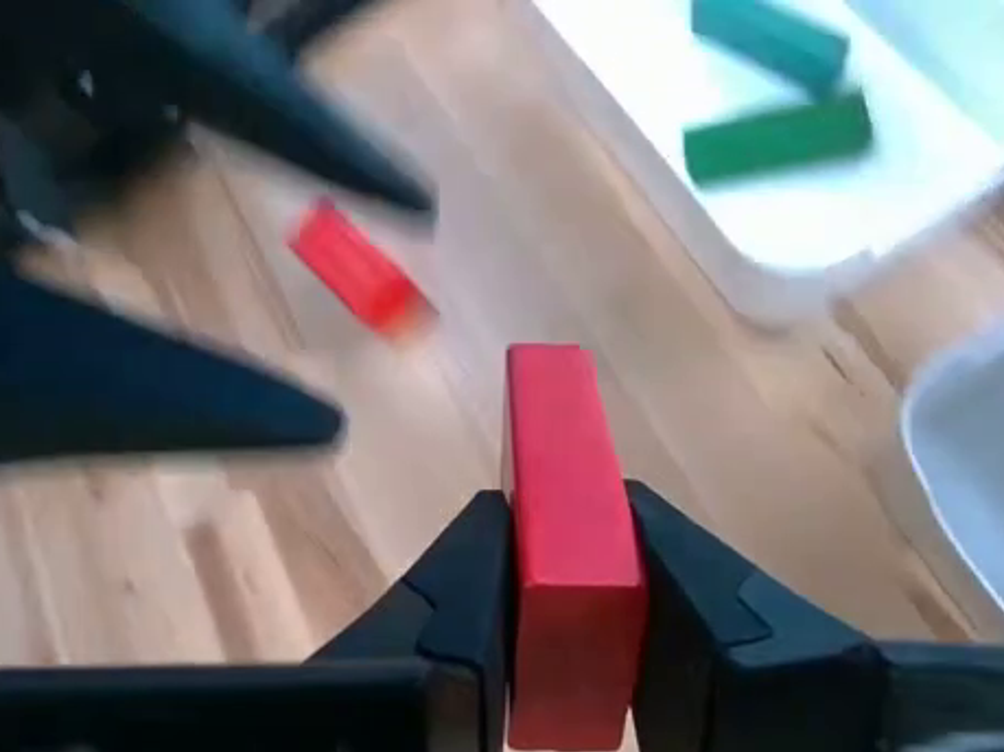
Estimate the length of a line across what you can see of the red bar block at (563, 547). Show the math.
Actual size ≈ 1.5 cm
Edge pixels: (516, 547), (640, 547)
Apparent size = 640 - 516 = 124 px
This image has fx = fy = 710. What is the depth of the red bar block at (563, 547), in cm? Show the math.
Distance = focal length · actual size / apparent size = 710 · 1.5 / 124 = 8.6 cm
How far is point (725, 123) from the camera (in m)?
0.310
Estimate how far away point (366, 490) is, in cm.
33.0
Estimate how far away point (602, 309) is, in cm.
32.2
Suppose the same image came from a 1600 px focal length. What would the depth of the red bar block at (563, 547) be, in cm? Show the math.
Distance = focal length · actual size / apparent size = 1600 · 1.5 / 124 = 19.4 cm
